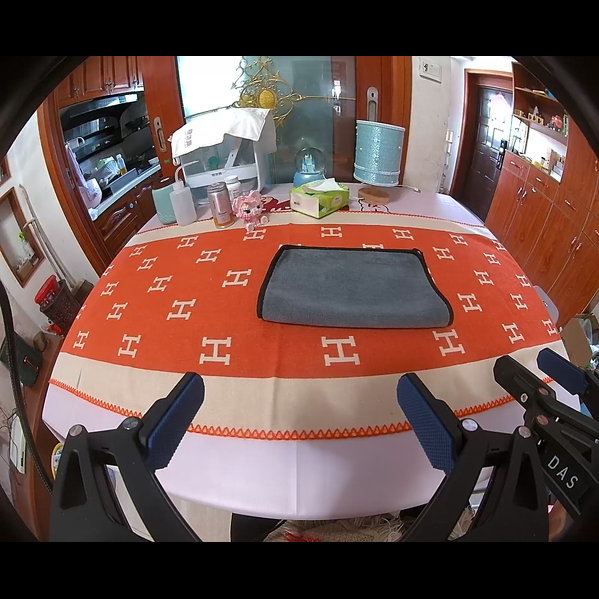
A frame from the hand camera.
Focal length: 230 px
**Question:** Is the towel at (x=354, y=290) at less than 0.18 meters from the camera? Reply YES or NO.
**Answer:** NO

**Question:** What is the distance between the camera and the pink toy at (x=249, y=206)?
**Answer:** Around 0.49 meters

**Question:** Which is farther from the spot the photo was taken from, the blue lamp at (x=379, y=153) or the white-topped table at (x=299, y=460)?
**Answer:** The blue lamp

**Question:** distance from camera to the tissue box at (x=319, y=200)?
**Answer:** Around 0.50 meters

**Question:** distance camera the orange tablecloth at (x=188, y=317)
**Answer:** Around 0.36 meters

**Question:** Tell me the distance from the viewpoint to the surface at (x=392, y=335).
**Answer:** Around 0.32 meters

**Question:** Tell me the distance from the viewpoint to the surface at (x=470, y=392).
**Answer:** Around 0.24 meters

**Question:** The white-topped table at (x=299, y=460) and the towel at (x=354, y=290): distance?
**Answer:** Around 0.26 meters

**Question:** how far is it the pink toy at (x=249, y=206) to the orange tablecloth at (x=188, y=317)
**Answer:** Around 0.29 meters

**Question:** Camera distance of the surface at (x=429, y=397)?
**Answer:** Around 0.08 meters

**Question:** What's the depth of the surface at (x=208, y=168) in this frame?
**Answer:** Around 0.59 meters

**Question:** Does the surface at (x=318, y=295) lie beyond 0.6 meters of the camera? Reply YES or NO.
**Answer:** NO

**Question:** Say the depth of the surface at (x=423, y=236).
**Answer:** Around 0.49 meters

